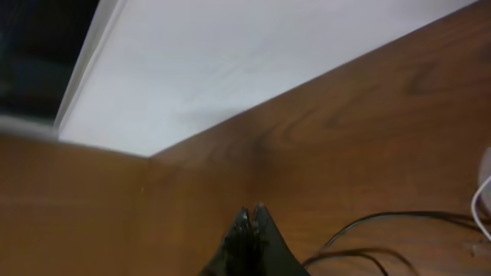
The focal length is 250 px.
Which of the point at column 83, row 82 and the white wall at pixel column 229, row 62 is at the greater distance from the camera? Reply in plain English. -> Of the pair the point at column 83, row 82 and the white wall at pixel column 229, row 62, the one farther out is the point at column 83, row 82.
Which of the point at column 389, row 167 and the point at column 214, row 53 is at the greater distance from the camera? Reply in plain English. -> Of the pair the point at column 389, row 167 and the point at column 214, row 53, the one farther out is the point at column 214, row 53.
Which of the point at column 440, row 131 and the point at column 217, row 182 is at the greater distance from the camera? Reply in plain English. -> Of the pair the point at column 440, row 131 and the point at column 217, row 182, the one farther out is the point at column 217, row 182.
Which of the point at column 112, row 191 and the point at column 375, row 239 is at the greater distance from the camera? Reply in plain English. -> Of the pair the point at column 112, row 191 and the point at column 375, row 239, the one farther out is the point at column 112, row 191.
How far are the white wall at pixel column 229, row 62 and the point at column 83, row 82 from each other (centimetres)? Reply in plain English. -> The real-world distance between the white wall at pixel column 229, row 62 and the point at column 83, row 82 is approximately 34.4 cm.
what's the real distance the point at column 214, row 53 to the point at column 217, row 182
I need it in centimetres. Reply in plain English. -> From the point at column 214, row 53 to the point at column 217, row 182 it is 36.1 cm.
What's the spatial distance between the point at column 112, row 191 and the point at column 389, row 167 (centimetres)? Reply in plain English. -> A straight line from the point at column 112, row 191 to the point at column 389, row 167 would be 100.6 cm long.
